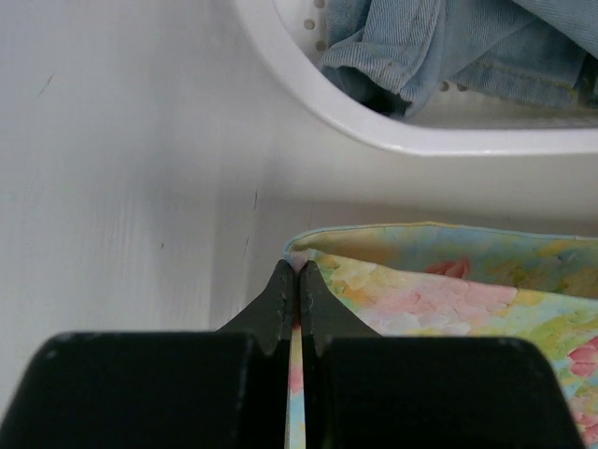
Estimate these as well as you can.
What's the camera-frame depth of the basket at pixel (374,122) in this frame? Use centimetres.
About 12.4 cm
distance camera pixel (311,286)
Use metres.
About 0.115 m
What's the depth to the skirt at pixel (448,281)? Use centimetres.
About 15.9 cm
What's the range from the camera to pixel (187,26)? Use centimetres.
About 18.5 cm
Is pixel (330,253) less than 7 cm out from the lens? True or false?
False
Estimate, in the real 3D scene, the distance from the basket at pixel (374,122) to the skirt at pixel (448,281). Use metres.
About 0.079 m
